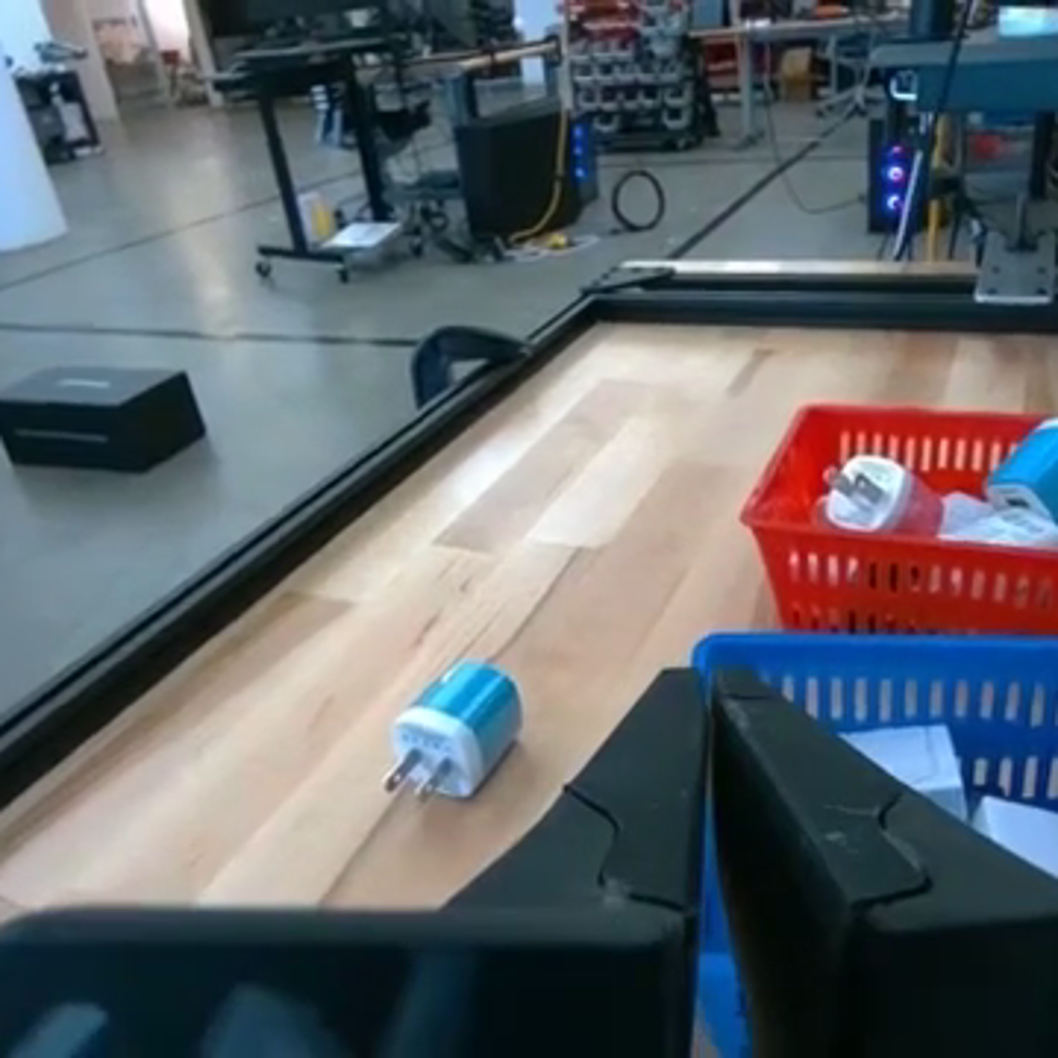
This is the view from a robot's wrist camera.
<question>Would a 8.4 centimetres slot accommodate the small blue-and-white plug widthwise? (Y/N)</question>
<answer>Y</answer>
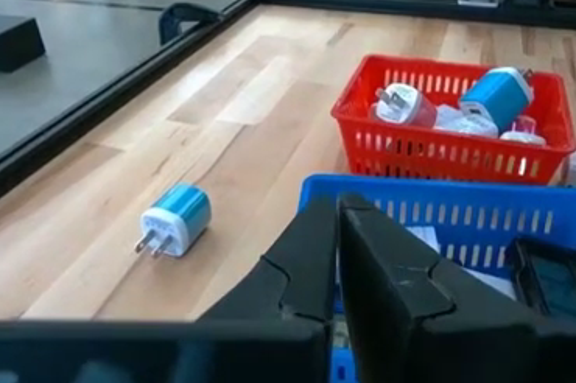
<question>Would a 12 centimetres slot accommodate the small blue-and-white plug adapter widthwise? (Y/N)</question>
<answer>Y</answer>
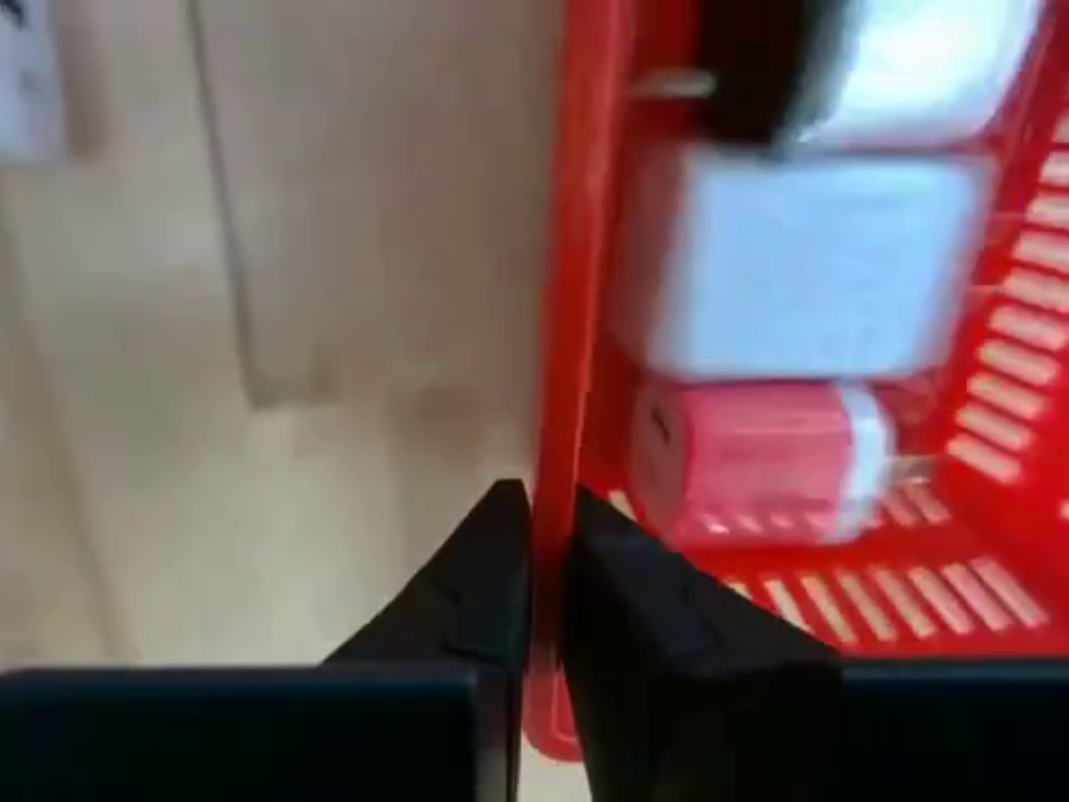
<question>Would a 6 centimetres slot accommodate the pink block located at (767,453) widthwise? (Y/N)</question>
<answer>Y</answer>
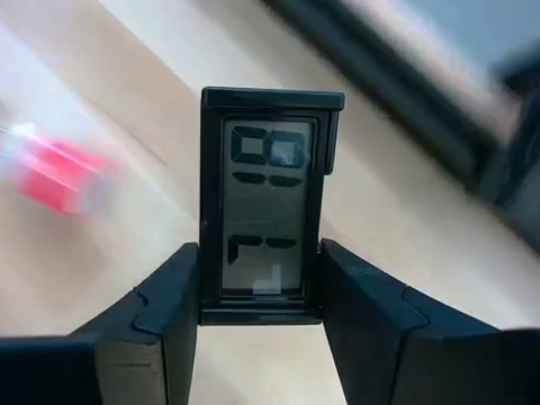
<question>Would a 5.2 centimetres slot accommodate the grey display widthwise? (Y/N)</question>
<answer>Y</answer>
